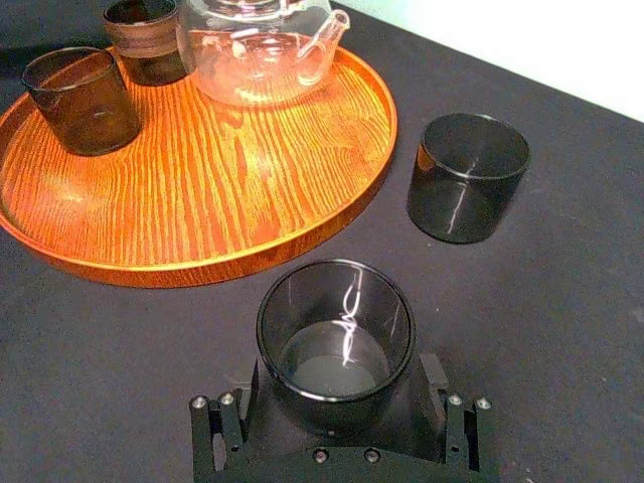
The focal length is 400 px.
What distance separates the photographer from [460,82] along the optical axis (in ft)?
1.288

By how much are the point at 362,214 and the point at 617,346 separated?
16.8 centimetres

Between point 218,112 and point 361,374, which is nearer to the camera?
point 361,374

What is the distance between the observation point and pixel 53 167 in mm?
310

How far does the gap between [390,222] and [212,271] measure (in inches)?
4.86

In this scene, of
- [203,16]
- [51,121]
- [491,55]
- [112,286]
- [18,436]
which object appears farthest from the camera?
[491,55]

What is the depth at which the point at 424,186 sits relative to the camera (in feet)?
0.819

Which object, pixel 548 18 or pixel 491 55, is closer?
pixel 548 18

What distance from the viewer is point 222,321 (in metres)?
0.228

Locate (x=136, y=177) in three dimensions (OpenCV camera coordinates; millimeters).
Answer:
(-144, -54, 302)

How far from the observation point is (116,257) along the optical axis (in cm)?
25.2

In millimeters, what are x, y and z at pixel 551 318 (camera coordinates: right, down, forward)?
(131, 41, 227)

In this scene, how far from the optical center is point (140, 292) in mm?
240

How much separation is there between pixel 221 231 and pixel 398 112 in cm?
20.0

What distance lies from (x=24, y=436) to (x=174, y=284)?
101 mm

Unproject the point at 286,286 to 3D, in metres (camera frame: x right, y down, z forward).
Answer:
(-0.018, 0.018, 0.184)

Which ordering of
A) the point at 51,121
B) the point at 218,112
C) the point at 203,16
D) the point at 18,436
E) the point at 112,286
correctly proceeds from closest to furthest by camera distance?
the point at 18,436
the point at 112,286
the point at 51,121
the point at 203,16
the point at 218,112

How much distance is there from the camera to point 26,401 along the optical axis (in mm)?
200

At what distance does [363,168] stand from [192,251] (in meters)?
0.140

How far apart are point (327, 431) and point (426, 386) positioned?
0.051m

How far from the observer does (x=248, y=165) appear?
0.311m

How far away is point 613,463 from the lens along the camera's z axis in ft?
0.590

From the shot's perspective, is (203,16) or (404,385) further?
(203,16)
